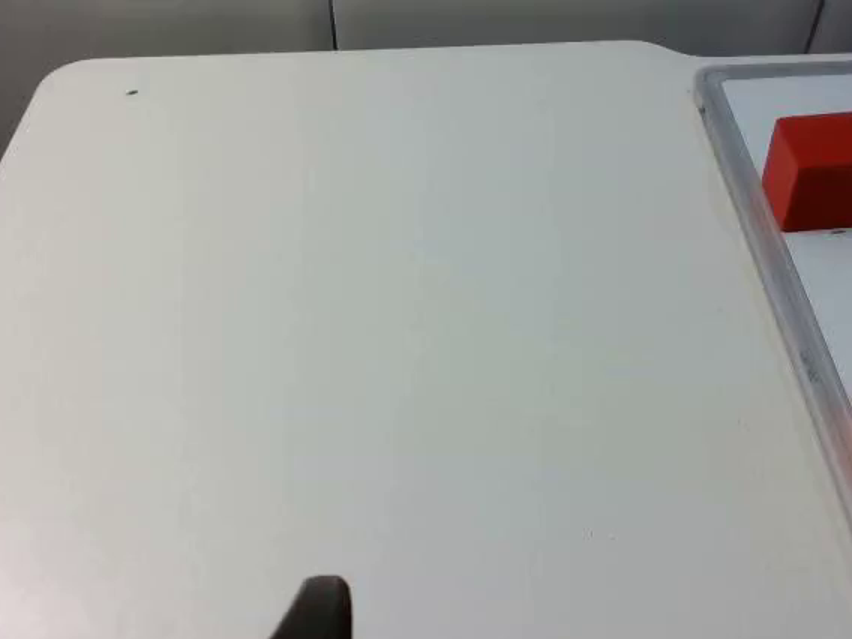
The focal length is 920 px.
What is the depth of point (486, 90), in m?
0.713
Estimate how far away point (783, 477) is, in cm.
46.4
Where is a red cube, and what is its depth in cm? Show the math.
Position in the image: (818, 158)
Edges: (816, 116), (816, 228)
Size in pixels = 228 - 116 = 112 px
True size ≈ 7.0 cm
Distance = focal length · true size / size in pixels = 920 · 7.0 / 112 = 57.5 cm
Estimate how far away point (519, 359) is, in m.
0.527
